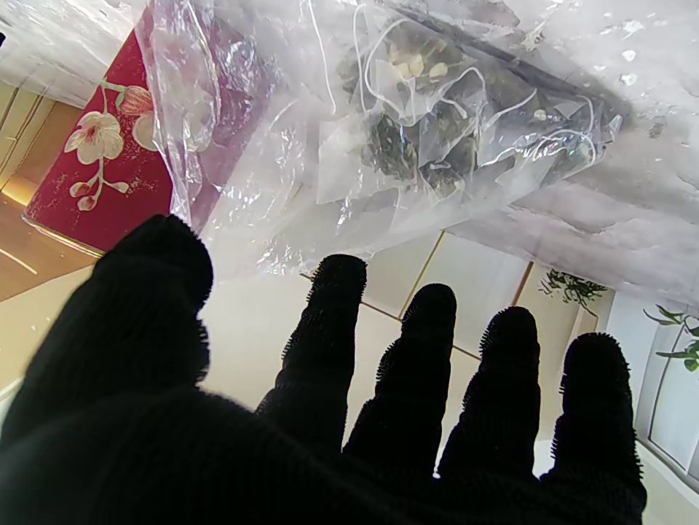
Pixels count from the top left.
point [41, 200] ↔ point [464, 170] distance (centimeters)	25.7
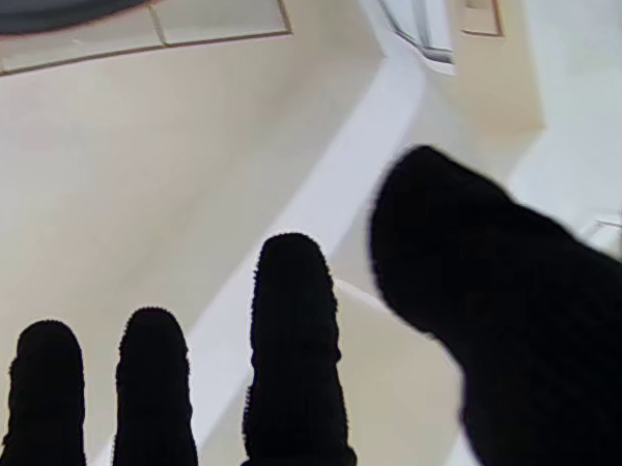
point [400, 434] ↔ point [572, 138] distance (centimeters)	46.7
